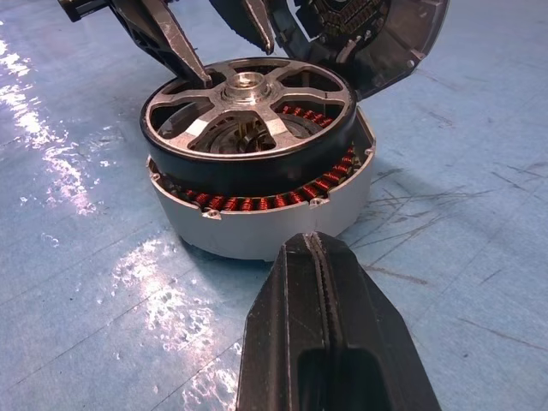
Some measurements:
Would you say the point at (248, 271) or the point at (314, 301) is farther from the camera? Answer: point at (248, 271)
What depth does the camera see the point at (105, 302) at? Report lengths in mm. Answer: 131
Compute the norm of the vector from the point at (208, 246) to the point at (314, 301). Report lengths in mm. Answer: 61
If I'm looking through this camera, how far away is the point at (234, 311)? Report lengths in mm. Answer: 126
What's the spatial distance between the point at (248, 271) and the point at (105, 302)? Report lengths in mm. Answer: 57
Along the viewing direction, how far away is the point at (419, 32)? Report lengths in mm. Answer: 112
